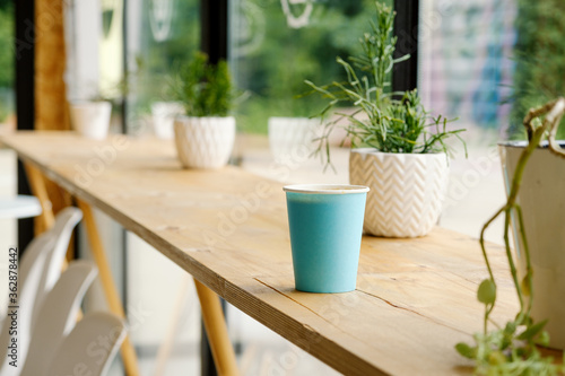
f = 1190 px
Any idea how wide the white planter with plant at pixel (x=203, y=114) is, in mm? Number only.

107

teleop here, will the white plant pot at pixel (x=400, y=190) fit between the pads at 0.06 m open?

No

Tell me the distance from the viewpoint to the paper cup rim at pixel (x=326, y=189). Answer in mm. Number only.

1253

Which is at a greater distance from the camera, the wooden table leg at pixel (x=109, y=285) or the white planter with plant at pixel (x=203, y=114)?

wooden table leg

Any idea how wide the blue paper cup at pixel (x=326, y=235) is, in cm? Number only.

7.1

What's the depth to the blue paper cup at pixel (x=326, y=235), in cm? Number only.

119.8

